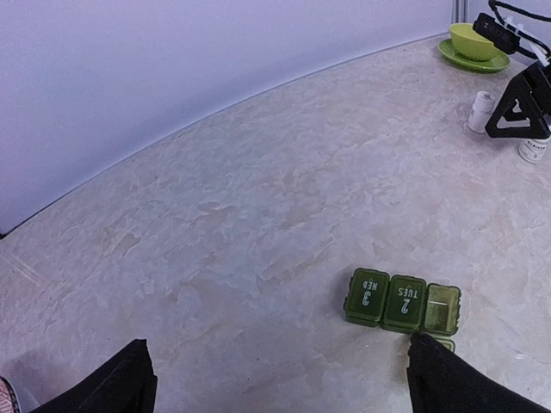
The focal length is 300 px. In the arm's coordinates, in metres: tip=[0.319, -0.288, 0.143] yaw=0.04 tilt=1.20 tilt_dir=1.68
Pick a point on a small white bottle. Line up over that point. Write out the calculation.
Small white bottle: at (485, 102)
Where the gripper would land: (314, 397)
Gap right in the picture ≈ 0.247 m
Gap up in the picture ≈ 0.264 m
Picture right, in the arm's axes = (cos(yaw), sin(yaw)) = (cos(0.04), sin(0.04)) = (0.999, 0.040)
Picture up, in the arm's axes = (-sin(yaw), cos(yaw)) = (-0.040, 0.999)
Move = gap right * picture right + gap up * picture up = 0.247 * (0.999, 0.040) + 0.264 * (-0.040, 0.999) = (0.236, 0.274) m
Target = tip + move = (0.319, -0.288) + (0.236, 0.274) = (0.555, -0.014) m
Distance to move = sqrt(0.236^2 + 0.274^2) = 0.362 m
Lined up before the move (within 0.02 m)? 0.362 >= 0.02, so no
